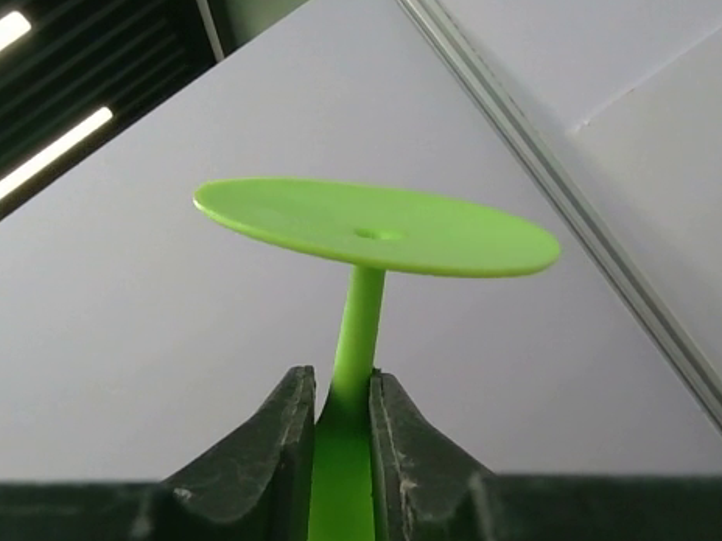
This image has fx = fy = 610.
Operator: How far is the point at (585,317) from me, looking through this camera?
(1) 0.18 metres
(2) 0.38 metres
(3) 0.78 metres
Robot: 3
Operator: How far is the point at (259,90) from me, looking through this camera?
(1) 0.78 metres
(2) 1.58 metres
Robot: 1
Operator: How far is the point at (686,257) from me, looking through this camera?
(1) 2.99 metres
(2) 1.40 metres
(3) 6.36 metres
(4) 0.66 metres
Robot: 4
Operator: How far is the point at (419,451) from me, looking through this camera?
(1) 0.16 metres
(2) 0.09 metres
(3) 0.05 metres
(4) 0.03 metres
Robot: 2
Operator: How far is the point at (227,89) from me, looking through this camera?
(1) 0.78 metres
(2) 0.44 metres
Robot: 1
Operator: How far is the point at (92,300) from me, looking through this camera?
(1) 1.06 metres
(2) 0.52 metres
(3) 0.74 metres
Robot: 3
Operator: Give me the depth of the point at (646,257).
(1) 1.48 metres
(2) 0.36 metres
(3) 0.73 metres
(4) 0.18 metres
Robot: 3
